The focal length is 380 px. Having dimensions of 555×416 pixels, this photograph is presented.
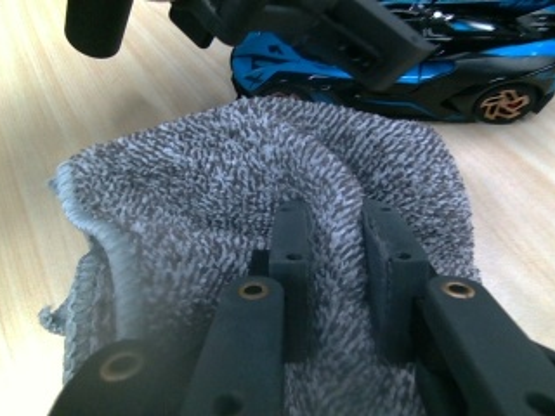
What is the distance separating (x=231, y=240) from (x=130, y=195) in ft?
0.084

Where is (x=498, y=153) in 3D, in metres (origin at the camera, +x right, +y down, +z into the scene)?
(0.091, -0.022, 0.149)

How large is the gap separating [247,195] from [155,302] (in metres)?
0.030

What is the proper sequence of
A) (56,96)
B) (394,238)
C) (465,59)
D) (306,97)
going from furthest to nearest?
(56,96) → (306,97) → (465,59) → (394,238)

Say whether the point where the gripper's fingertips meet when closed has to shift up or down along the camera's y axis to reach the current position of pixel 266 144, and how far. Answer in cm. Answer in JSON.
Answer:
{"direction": "up", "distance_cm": 2.1}

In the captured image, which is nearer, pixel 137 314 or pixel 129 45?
pixel 137 314

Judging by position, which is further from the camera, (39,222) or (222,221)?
(39,222)

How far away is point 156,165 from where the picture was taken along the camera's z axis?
90mm

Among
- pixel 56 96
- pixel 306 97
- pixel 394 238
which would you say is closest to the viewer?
pixel 394 238

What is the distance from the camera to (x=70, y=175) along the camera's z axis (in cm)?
8.9

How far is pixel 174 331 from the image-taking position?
77 millimetres

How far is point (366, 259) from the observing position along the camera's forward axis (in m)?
0.077

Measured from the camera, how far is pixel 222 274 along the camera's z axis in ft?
0.263

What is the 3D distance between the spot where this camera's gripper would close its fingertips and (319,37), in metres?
0.066

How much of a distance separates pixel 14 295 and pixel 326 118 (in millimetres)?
155

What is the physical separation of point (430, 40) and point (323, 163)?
97 millimetres

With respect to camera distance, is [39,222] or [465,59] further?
[39,222]

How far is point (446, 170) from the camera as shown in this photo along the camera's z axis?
92 mm

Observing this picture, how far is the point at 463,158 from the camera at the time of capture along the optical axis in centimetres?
15.1

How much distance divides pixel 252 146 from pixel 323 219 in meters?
0.024

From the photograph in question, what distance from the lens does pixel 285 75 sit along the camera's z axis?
6.34 inches

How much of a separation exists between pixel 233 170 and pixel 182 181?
0.039ft

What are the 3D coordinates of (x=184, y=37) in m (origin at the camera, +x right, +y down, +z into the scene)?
(-0.056, -0.103, 0.231)

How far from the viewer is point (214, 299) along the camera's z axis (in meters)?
0.079

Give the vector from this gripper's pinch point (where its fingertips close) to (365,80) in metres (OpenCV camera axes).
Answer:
(0.017, -0.053, 0.024)

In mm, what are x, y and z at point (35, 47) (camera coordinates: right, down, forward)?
(-161, -107, 259)

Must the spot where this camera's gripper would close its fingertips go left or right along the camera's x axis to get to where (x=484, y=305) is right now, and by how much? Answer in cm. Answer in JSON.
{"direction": "right", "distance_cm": 1.7}
